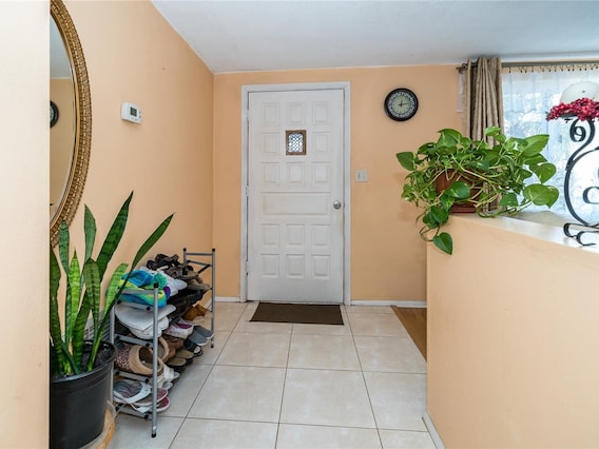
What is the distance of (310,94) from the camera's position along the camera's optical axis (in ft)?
10.8

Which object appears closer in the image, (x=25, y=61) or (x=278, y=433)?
(x=25, y=61)

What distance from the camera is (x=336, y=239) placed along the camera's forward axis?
11.0 ft

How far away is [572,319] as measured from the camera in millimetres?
680

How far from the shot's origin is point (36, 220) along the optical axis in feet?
2.32

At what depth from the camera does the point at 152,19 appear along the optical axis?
209 centimetres

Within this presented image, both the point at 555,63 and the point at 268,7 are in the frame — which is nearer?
the point at 268,7

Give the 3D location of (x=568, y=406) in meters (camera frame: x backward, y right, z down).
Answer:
(-0.68, 0.53, 0.36)

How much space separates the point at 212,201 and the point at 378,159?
168 centimetres

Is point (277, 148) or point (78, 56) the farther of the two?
point (277, 148)

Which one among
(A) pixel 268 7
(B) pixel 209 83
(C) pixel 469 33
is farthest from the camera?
(B) pixel 209 83

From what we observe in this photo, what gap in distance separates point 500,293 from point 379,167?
8.05ft

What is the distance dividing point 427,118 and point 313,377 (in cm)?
255

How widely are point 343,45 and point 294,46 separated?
400mm

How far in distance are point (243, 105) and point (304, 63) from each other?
71cm

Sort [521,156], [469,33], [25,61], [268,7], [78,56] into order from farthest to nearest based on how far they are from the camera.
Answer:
[469,33] → [268,7] → [78,56] → [521,156] → [25,61]

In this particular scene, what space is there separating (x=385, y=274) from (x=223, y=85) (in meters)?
2.46

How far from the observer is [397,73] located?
10.7 ft

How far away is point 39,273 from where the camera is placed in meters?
0.72

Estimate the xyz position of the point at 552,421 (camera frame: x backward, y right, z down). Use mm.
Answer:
(-738, 535, 417)

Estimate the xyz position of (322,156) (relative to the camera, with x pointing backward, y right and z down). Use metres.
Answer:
(-3.30, 0.22, -0.66)

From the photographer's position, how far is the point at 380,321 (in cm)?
288

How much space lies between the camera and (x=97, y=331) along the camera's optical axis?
1.09 meters
